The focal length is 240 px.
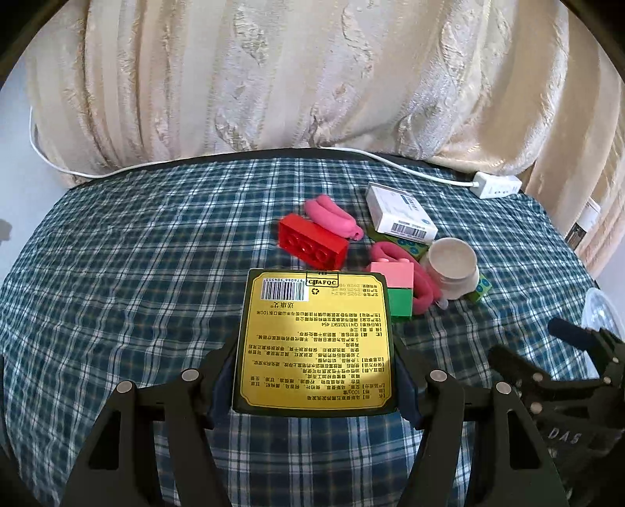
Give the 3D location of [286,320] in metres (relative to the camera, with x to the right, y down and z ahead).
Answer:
(-0.011, 0.023, 0.096)

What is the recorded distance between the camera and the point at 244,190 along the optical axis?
0.306 meters

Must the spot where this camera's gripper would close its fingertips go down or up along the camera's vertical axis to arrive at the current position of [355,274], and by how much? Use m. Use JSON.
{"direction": "up", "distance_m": 0.030}

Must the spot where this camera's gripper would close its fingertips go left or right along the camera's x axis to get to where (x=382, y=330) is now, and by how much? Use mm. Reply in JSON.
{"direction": "right", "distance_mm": 29}

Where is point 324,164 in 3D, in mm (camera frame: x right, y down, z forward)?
(19, -165, 376)

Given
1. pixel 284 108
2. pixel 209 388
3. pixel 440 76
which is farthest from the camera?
pixel 284 108

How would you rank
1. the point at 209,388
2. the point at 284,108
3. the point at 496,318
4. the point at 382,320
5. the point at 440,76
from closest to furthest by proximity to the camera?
the point at 209,388 → the point at 382,320 → the point at 496,318 → the point at 440,76 → the point at 284,108

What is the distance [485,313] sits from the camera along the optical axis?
18.7 centimetres

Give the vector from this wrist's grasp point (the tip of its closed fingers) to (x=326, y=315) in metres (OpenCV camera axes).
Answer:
(0.006, -0.014, -0.033)

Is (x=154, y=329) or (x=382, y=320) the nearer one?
(x=382, y=320)

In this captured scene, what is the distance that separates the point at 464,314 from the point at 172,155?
539 mm

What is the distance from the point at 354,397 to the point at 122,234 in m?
0.318

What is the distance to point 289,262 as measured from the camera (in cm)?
22.0

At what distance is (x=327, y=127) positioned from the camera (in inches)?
14.84

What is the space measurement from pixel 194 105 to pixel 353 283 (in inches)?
16.24

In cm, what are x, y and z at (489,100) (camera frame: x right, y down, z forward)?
(36.1, -33.5, 30.3)

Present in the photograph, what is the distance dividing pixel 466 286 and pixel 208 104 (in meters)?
0.450

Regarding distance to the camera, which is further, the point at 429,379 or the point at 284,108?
the point at 284,108

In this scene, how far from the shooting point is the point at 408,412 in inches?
2.72

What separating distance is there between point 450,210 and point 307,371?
0.331 m

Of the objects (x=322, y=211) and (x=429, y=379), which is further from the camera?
(x=322, y=211)

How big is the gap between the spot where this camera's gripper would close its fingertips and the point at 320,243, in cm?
8.5

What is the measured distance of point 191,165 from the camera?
0.369 metres

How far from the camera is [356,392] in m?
0.081

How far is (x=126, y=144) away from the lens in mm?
322

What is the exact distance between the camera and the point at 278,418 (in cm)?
12.8

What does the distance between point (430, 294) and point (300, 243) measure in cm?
12.1
